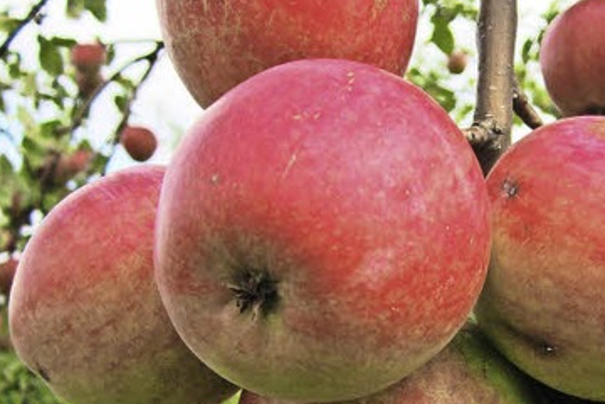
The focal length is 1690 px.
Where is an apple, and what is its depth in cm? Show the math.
Position in the image: (321, 231)
Edge pixels: (227, 376), (415, 86)
Size in the image = √((415 - 227)² + (376 - 86)²) = 346 px
Physical size ≈ 7.4 cm
Depth = focal length × physical size / size in the image = 1690 × 7.4 / 346 = 36.1 cm
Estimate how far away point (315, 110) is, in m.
0.364
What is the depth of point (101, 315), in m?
0.427
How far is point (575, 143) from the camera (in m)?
0.404
